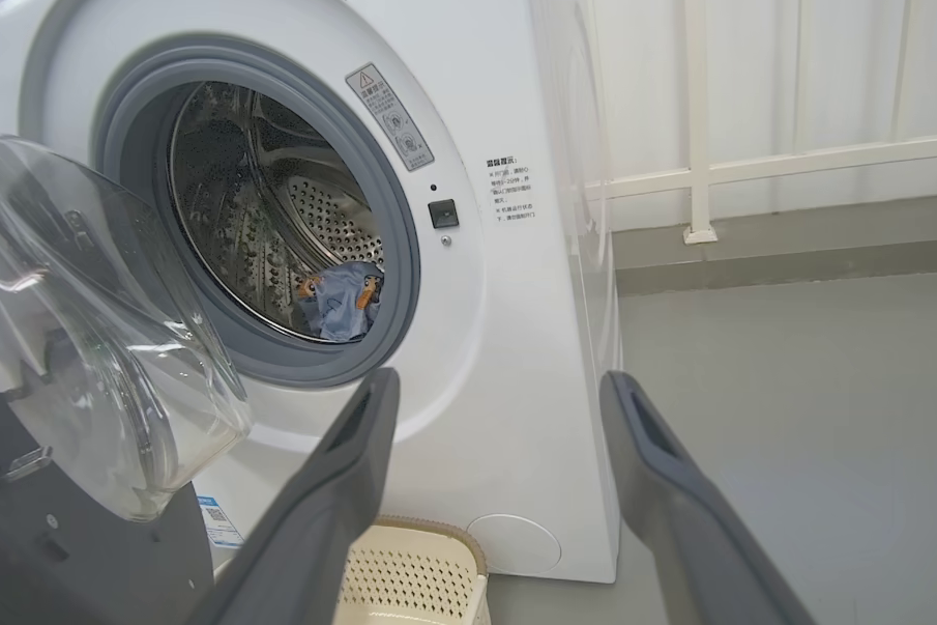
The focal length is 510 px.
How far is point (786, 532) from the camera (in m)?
0.579
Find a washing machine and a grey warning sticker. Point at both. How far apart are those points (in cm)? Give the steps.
Washing machine: at (325, 85), depth ≈ 37.6 cm
Grey warning sticker: at (367, 82), depth ≈ 36.6 cm
Difference in the image plane ≈ 3.3 cm
Depth difference = 37.6 − 36.6 = 1.0 cm
Total distance = √(difference in the image plane² + depth difference²) = √(3.3² + 1.0²) = 3.4 cm
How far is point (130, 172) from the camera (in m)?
0.468
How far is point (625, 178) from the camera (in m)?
1.108
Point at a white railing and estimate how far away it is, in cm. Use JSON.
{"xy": [707, 173], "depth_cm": 108.2}
